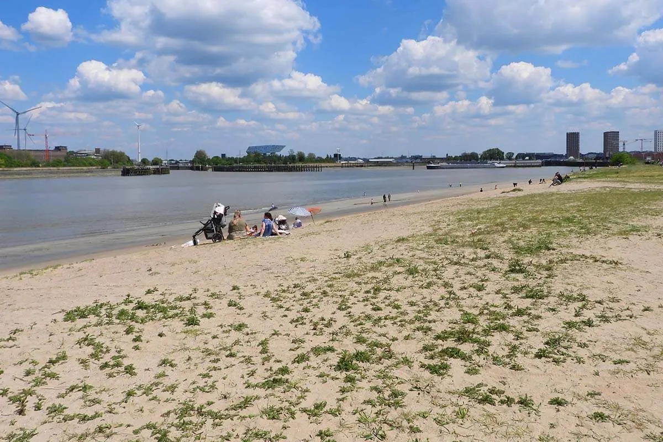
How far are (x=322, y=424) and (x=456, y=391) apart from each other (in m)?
1.53

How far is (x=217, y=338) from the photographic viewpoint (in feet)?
24.3

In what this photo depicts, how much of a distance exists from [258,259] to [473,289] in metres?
6.35

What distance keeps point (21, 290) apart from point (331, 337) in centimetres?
830

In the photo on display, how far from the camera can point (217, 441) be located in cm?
473

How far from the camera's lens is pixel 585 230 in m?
14.0

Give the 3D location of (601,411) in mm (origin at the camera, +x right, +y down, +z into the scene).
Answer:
(2645, 1867, 4848)

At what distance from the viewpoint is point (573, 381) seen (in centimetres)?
548

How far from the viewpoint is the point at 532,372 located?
577 cm

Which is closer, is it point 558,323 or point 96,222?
point 558,323

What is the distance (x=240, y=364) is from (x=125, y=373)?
1.48 m

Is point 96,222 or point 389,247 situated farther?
point 96,222

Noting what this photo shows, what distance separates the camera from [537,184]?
5525 centimetres

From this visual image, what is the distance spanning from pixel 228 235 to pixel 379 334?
509 inches

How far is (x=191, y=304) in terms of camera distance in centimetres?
928

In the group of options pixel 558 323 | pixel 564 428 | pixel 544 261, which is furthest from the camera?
pixel 544 261

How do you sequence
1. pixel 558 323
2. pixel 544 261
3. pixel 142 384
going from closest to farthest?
1. pixel 142 384
2. pixel 558 323
3. pixel 544 261

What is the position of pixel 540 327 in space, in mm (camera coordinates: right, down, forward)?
(2966, 1512, 7047)

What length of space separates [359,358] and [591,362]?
2777mm

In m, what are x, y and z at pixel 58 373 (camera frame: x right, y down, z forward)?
(-3.56, 1.99, 6.46)

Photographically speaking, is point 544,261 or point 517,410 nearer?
point 517,410

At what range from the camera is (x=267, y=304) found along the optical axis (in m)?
9.00

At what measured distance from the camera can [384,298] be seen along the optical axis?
891 centimetres
